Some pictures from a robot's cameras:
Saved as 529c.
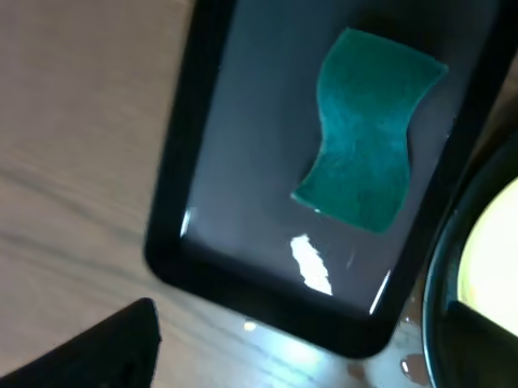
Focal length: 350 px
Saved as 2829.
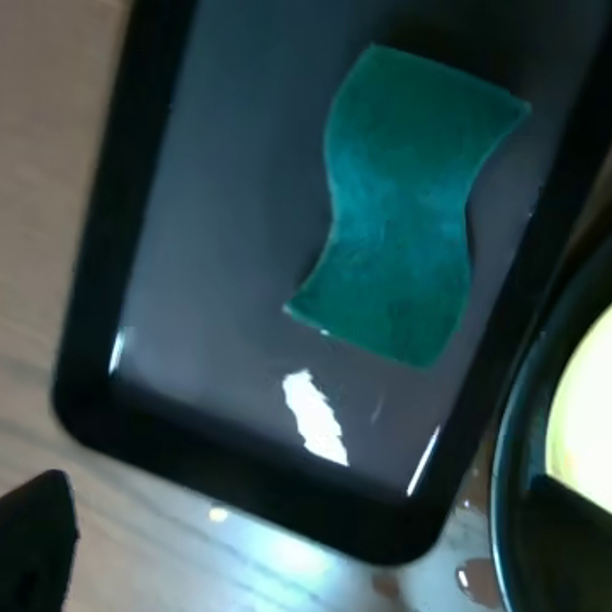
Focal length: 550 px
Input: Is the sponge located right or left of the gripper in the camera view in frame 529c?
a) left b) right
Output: b) right
